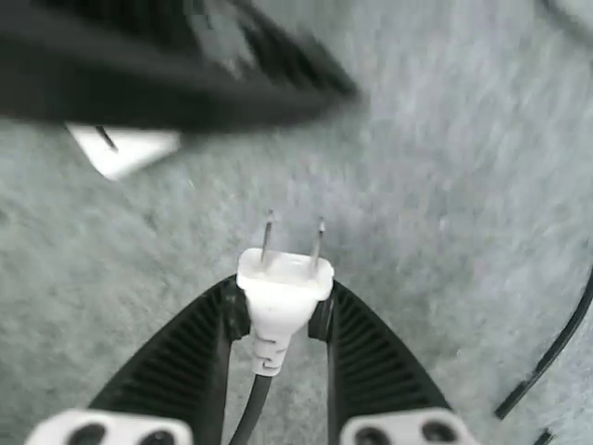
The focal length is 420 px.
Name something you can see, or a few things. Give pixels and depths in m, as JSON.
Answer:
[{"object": "white moulded two-prong plug", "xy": [279, 288], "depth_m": 0.116}]

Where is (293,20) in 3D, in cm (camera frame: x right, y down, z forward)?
(-0.4, -7.1, 14.8)

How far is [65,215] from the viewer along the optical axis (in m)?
0.155

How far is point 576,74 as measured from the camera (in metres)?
0.176

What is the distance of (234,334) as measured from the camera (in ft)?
0.374

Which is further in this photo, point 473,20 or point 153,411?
point 473,20

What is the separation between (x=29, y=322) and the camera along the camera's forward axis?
0.165 metres

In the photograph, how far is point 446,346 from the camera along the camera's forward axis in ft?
0.684

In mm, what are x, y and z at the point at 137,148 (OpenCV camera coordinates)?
(-53, -24, 134)

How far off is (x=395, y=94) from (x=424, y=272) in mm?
81

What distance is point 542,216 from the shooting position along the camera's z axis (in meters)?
0.195

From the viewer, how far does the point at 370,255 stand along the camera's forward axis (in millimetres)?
184

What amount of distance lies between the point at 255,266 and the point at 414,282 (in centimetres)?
10.0

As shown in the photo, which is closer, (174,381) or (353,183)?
(174,381)

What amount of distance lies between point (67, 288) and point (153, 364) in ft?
0.321

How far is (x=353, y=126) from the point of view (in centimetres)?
16.4

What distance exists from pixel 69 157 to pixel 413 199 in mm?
134

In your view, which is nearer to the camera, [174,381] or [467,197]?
[174,381]
